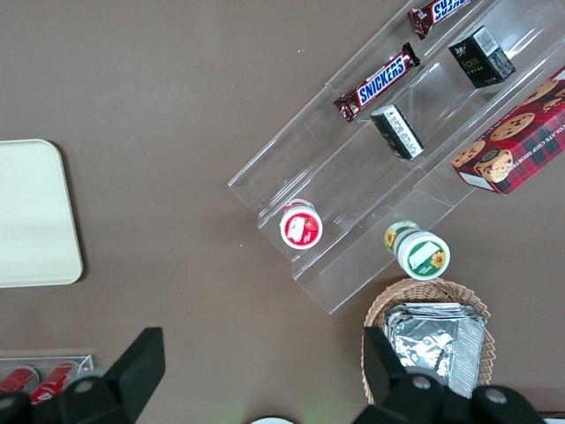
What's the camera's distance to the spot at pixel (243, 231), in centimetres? That's 60.6 centimetres.
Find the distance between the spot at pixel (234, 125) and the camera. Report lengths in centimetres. I'd estimate 56.5 centimetres.
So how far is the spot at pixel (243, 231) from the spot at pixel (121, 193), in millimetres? It comes to 213 millimetres.
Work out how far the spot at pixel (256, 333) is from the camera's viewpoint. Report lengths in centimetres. Its depth is about 64.9 centimetres.
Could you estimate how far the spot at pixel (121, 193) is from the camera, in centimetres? Estimated at 58.8 centimetres.
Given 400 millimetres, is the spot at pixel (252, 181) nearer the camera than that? no
